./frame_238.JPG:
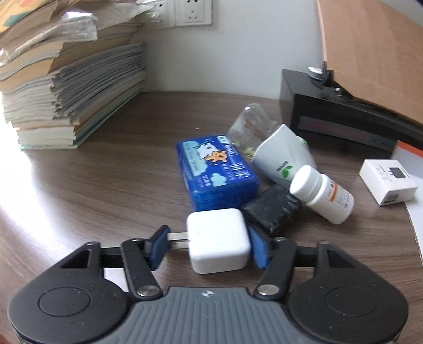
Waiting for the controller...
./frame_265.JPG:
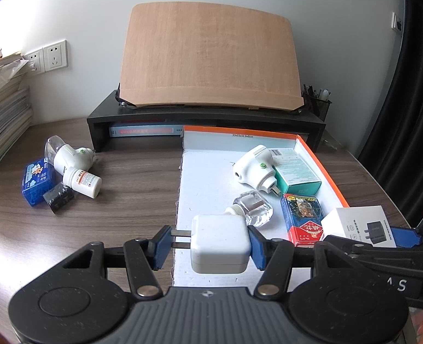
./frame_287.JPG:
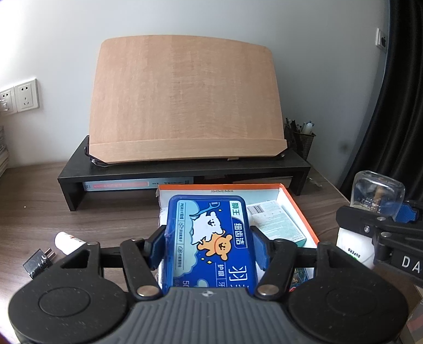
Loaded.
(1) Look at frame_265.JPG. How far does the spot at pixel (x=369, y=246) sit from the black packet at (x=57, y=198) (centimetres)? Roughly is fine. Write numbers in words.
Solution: thirty-six centimetres
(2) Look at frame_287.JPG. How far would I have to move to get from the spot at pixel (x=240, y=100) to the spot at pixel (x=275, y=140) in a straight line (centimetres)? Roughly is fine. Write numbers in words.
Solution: ten centimetres
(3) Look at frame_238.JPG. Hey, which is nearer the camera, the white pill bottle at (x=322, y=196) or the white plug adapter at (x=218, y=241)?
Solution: the white plug adapter
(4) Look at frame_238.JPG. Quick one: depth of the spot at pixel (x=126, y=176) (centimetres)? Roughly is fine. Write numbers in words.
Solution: twenty-three centimetres
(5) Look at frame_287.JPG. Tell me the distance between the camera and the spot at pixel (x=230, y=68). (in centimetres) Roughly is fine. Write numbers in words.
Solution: thirty-nine centimetres
